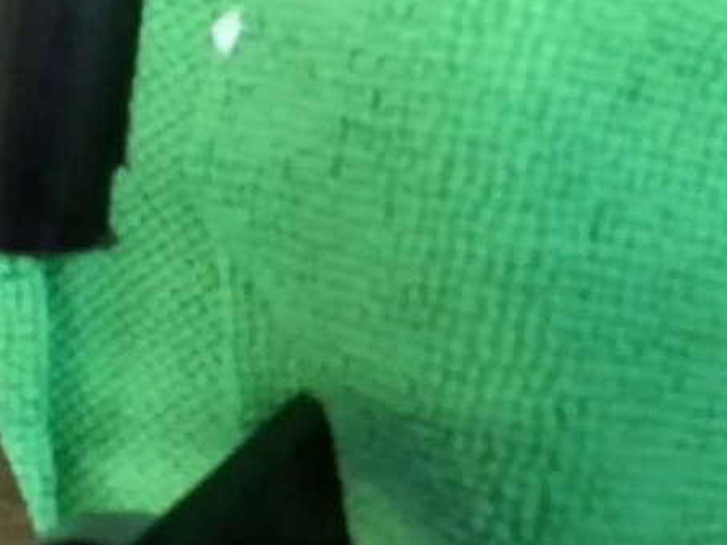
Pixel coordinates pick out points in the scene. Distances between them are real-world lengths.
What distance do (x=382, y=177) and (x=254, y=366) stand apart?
28 mm

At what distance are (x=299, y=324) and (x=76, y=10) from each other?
0.044 m

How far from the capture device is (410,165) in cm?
13.4

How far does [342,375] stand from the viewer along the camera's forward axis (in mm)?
141

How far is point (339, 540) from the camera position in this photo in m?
0.142

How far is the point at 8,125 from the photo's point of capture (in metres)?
0.134

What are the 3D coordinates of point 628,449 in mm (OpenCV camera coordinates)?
(31, 21, 137)

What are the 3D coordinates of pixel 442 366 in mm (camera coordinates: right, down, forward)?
(9, 11, 137)

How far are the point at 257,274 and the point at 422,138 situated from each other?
2.6cm

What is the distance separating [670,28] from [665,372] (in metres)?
0.040

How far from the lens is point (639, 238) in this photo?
0.437ft

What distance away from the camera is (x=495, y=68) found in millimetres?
130

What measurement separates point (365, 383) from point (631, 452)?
0.106 ft

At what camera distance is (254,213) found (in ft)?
0.457

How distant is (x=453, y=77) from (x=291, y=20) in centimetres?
2.0

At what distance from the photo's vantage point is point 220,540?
0.118 meters

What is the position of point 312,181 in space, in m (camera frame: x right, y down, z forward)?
(-0.006, -0.011, 0.137)

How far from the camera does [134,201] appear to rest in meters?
0.142
